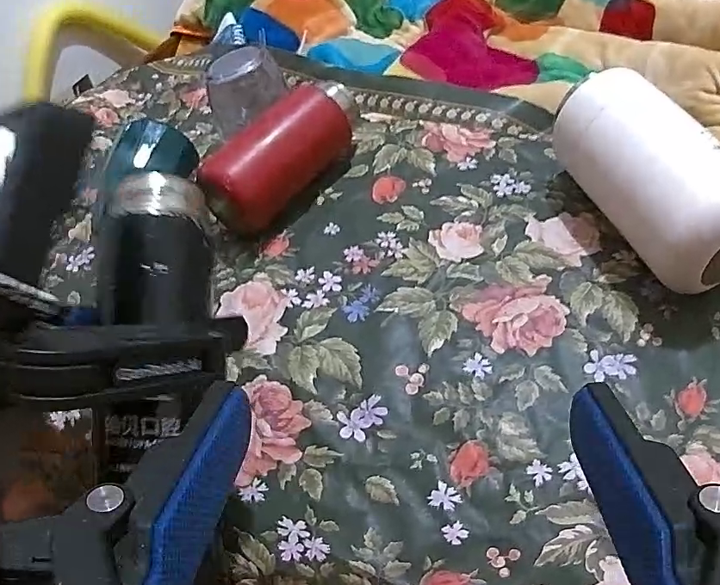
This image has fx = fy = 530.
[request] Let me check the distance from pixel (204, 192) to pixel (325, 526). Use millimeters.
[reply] about 228 millimeters
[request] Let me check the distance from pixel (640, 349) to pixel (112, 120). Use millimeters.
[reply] about 708 millimeters
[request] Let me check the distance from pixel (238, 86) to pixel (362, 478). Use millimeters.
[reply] about 289 millimeters
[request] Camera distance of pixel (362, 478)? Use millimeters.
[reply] about 256 millimeters
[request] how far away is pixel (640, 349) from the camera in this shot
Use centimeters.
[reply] about 26.5 centimeters
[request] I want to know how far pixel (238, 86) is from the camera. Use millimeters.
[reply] about 374 millimeters
